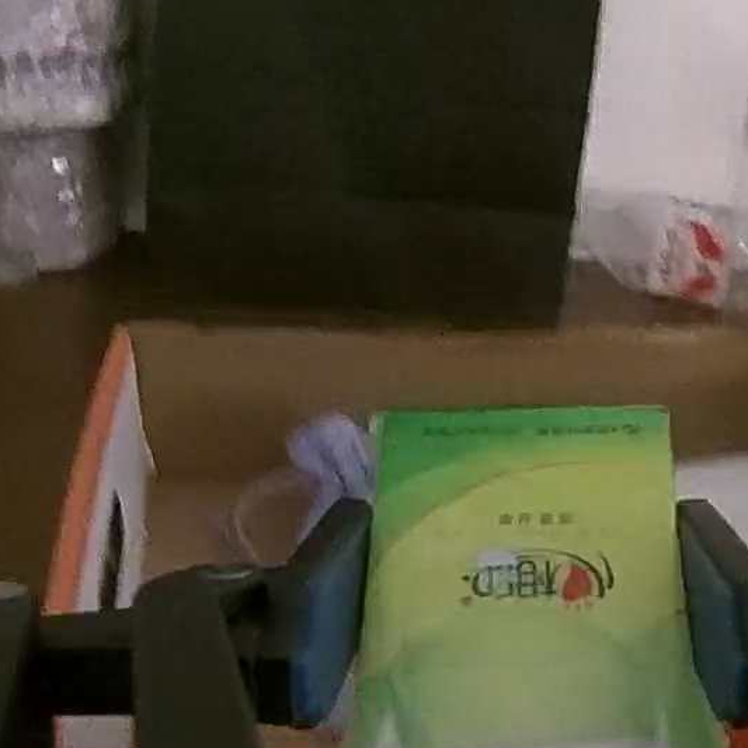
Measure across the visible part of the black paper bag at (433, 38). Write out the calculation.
Physical span ≈ 25.1 cm
Edges: (156, 7), (594, 57)
Span in the image = √((594 - 156)² + (57 - 7)²) = 441 px
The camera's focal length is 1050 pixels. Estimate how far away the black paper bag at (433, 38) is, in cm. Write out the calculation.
Distance from the camera = focal length × physical span / span in the image = 1050 × 25.1 / 441 = 59.8 cm
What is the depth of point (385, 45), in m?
0.58
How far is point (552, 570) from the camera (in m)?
0.14
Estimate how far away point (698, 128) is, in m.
0.74
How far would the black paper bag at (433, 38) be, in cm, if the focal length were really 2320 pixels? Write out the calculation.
Distance from the camera = focal length × physical span / span in the image = 2320 × 25.1 / 441 = 132.0 cm
